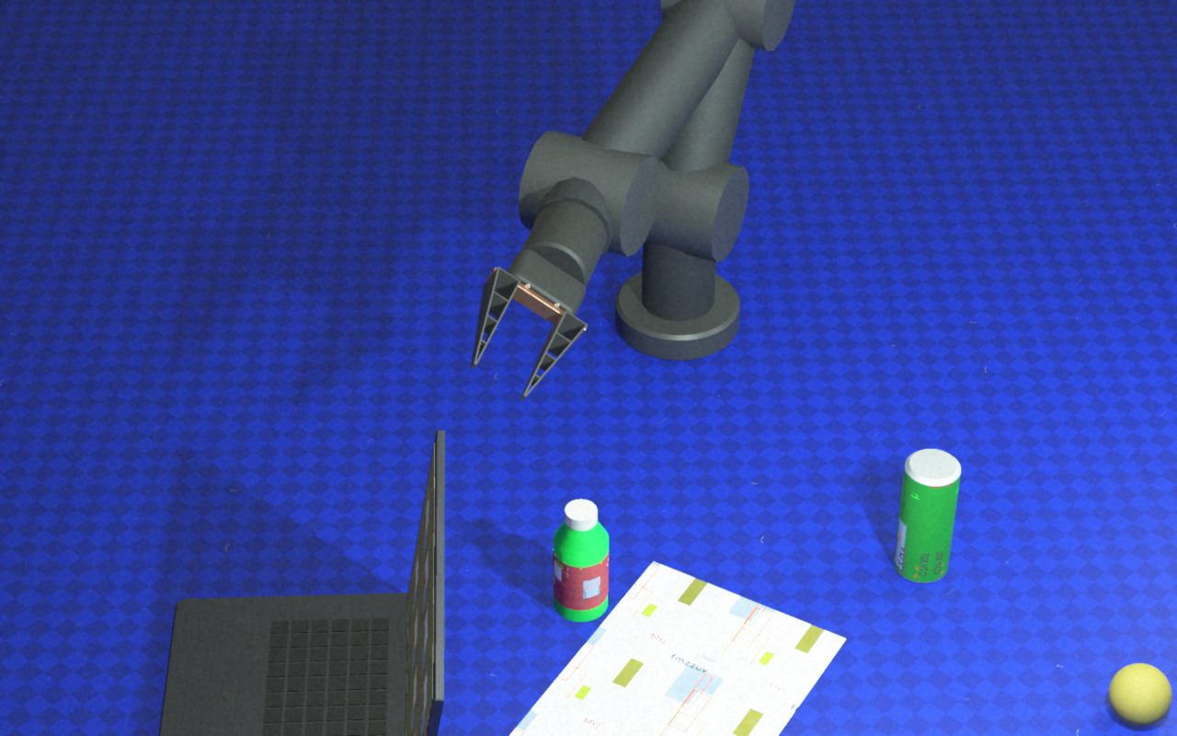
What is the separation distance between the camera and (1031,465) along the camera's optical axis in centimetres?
246.4

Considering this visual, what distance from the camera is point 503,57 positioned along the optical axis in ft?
10.146

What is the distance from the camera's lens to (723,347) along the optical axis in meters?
2.607

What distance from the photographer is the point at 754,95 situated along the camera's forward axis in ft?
9.921

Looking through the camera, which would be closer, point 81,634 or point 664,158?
point 81,634

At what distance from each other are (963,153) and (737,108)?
20.17 inches

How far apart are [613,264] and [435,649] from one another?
2.860 feet

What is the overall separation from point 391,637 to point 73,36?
48.08 inches

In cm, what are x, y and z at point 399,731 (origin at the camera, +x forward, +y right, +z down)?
(215.3, -17.1, 32.9)

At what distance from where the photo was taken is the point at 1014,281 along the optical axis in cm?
271.6

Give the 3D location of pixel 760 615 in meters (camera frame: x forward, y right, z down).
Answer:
(2.289, 0.166, 0.238)

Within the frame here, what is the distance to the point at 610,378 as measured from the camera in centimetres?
257.3

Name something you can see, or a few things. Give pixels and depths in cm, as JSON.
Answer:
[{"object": "bottle", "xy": [580, 564], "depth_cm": 223.5}, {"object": "can", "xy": [927, 515], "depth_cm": 226.6}]

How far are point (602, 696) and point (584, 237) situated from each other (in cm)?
45.1

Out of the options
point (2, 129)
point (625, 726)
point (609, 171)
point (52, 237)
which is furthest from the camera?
point (2, 129)

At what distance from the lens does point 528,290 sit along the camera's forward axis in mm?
2285

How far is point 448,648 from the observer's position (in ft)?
7.392

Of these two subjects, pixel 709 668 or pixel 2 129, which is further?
pixel 2 129
